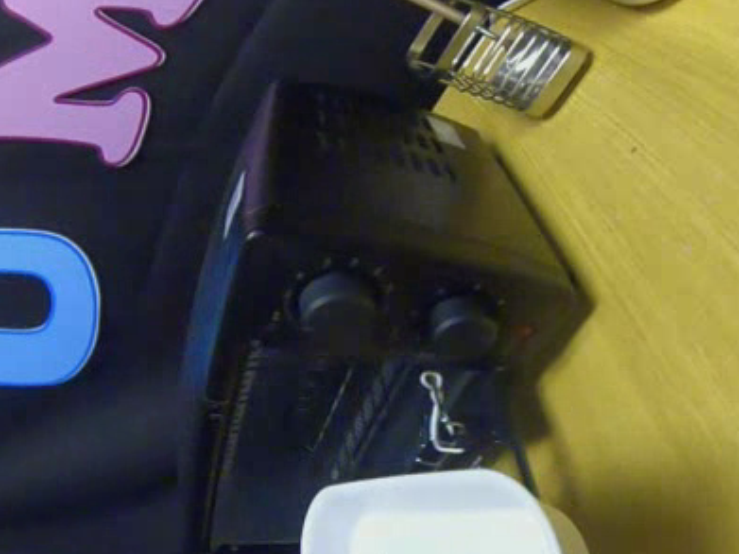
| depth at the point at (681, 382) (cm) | 26.3 |
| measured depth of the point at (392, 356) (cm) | 30.1 |
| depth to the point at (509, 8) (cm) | 55.4 |
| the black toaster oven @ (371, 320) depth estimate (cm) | 27.1 |
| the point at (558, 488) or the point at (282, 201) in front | point at (282, 201) |
